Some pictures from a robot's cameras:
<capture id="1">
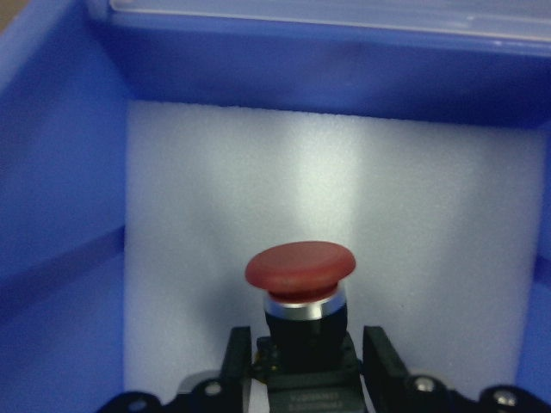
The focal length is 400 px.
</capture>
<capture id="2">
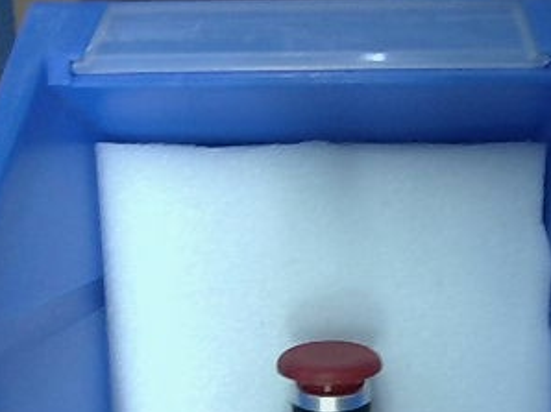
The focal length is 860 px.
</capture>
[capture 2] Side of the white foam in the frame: right.
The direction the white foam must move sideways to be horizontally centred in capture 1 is left.
